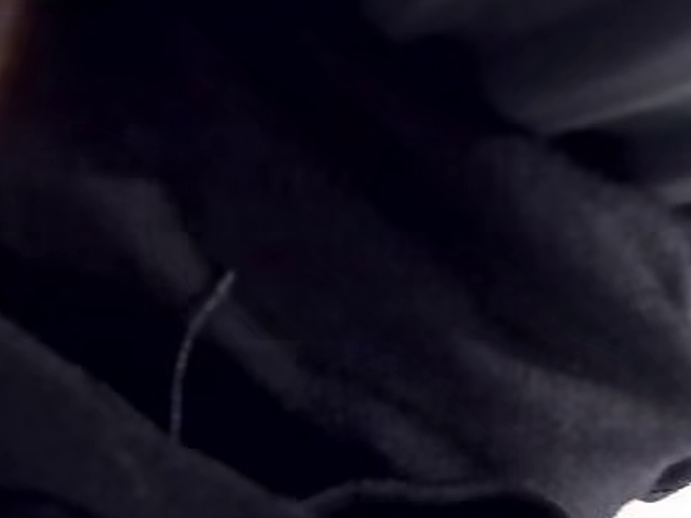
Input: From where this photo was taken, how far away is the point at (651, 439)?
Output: 6.0 centimetres.
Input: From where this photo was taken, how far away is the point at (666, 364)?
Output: 5.9 centimetres.
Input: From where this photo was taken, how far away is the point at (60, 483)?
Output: 6.5 centimetres.
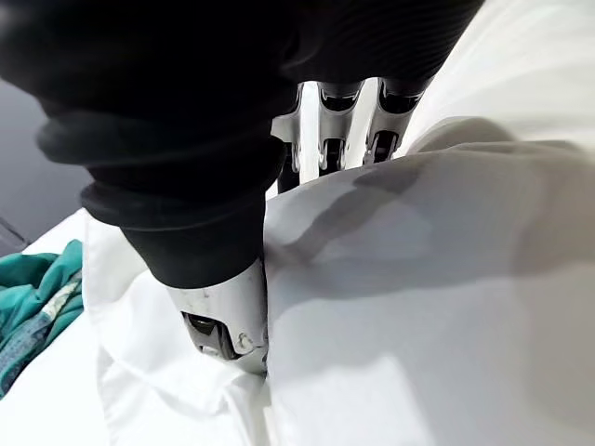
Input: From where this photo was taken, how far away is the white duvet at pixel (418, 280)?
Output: 8.5 centimetres.
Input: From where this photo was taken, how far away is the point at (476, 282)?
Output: 8.3 centimetres.
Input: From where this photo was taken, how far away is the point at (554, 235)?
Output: 8.9 centimetres.
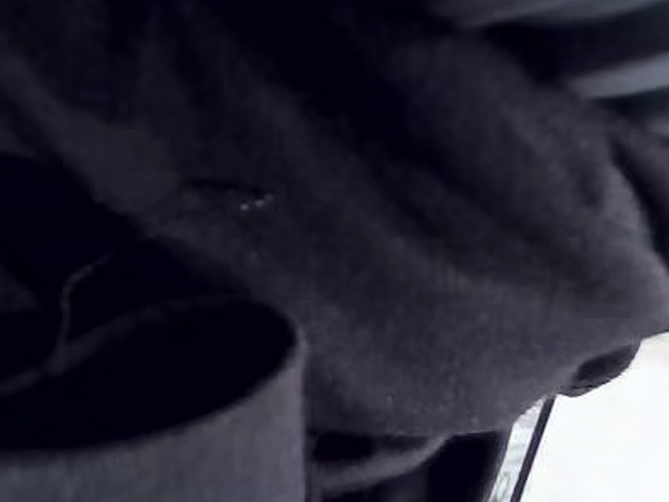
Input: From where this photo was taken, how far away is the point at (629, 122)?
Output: 6.9 centimetres.
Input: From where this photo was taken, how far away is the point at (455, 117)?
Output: 6.9 centimetres.
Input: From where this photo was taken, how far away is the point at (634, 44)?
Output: 6.6 centimetres.
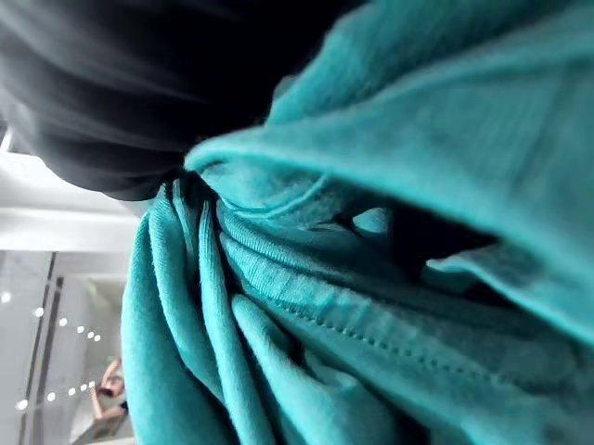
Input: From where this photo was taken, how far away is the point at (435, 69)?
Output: 4.4 centimetres.
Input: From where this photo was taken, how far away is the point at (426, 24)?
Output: 4.2 centimetres.
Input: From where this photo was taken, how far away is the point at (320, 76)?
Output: 4.8 centimetres.
